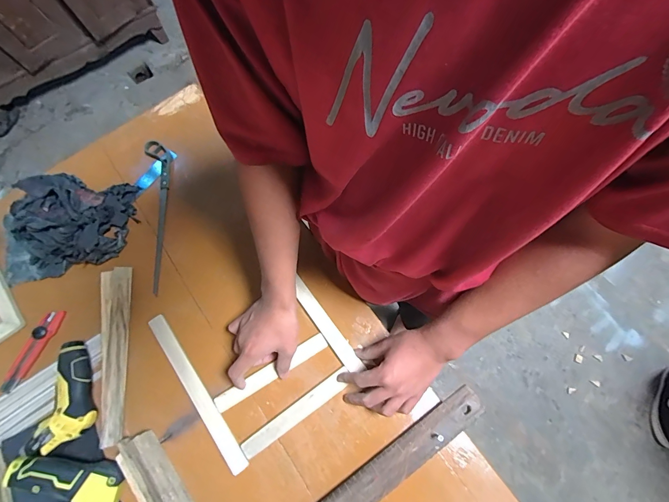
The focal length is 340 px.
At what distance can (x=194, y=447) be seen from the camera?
0.538 m

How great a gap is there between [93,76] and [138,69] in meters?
0.221

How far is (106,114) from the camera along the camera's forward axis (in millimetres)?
1789

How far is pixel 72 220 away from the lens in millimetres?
613

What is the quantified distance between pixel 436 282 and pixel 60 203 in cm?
70.8

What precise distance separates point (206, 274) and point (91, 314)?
233 millimetres

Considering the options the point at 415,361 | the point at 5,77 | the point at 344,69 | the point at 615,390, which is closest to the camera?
the point at 344,69

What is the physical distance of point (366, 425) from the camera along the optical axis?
0.548 meters

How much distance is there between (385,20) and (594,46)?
10.8cm

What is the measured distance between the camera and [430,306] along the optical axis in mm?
520

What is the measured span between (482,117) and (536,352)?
4.553 ft

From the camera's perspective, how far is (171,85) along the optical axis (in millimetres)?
1764

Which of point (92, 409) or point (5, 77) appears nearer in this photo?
point (92, 409)

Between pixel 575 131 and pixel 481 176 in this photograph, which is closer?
pixel 575 131

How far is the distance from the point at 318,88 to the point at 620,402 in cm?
159.2

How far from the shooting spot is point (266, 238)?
44.9cm

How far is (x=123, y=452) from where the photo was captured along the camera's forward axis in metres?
0.515

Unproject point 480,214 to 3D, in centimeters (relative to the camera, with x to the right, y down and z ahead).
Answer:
(12.5, -3.2, 28.9)

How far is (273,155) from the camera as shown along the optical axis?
0.405 metres

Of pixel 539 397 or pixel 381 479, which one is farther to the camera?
pixel 539 397

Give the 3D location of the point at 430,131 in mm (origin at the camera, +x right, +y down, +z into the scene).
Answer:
(71, -89, 250)

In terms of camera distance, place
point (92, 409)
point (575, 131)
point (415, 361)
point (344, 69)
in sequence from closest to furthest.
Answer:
point (575, 131) < point (344, 69) < point (415, 361) < point (92, 409)

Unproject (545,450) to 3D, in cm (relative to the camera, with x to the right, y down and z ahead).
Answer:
(75.0, 70.7, 119.6)
